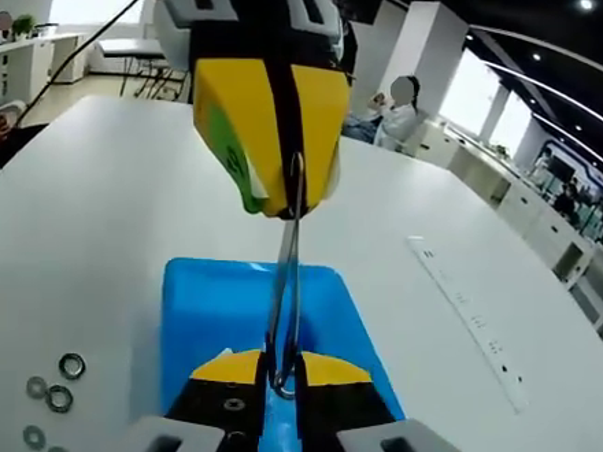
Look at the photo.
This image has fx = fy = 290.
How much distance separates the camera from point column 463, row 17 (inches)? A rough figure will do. about 116 in
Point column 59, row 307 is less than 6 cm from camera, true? nope
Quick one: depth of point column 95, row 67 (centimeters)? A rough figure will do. about 299 cm
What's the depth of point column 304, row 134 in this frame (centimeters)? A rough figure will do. about 8 cm
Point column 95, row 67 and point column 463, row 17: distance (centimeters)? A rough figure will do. about 551 cm
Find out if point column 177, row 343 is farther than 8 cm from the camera yep
